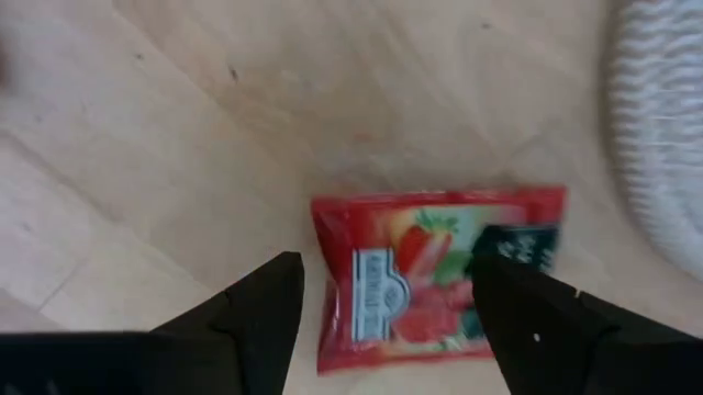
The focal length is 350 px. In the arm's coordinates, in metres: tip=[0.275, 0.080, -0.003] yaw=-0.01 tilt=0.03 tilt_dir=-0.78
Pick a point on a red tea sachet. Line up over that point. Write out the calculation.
Red tea sachet: pixel (437, 271)
Spot straight below the gripper: (387, 258)
Error right in the image: about 0.016 m
Error up in the image: about -0.005 m
Image right, in the arm's axes = (cos(yaw), sin(yaw)) = (cos(-0.01), sin(-0.01)) = (1.000, -0.010)
Image up, in the arm's axes = (-sin(yaw), cos(yaw)) = (0.010, 1.000)
Move = error right * image right + error up * image up = 0.016 * (1.000, -0.010) + (-0.005) * (0.010, 1.000) = (0.016, -0.005) m
Goal = tip + move = (0.275, 0.080) + (0.016, -0.005) = (0.291, 0.075) m
Length of the move = sqrt(0.016^2 + (-0.005)^2) = 0.017 m
Lined up before moving (within 0.02 m)? 0.017 < 0.02, so yes
